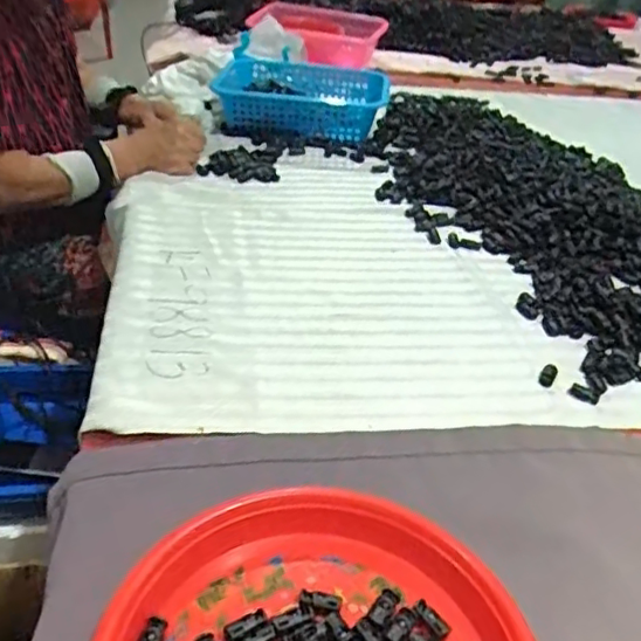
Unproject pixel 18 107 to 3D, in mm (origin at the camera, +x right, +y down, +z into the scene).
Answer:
(-377, -266, 839)

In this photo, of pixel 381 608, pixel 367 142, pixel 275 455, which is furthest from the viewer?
pixel 367 142

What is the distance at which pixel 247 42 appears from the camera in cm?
155.1

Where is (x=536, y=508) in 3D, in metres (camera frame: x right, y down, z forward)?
(0.165, 0.144, 0.515)

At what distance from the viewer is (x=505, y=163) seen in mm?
1050

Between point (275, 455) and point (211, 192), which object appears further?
point (211, 192)

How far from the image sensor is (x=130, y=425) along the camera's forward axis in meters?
0.558

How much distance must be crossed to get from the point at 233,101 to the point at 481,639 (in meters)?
0.967

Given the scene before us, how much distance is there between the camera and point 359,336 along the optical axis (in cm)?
71.4

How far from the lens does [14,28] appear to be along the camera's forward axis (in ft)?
2.475

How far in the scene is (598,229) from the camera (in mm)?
906

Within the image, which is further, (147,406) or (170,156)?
(170,156)

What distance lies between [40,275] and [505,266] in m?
0.659

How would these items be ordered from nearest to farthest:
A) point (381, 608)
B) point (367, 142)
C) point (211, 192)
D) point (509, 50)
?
point (381, 608)
point (211, 192)
point (367, 142)
point (509, 50)

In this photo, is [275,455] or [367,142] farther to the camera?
[367,142]

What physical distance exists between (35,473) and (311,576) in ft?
1.708

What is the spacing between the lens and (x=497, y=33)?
1.943 m

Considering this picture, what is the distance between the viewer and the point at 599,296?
76.5cm

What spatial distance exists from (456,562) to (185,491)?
0.205 metres

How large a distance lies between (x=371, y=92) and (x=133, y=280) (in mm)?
797

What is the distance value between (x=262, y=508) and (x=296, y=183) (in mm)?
639

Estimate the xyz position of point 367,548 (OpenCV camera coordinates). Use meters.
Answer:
(0.033, 0.158, 0.466)

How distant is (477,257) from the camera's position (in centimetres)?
86.1
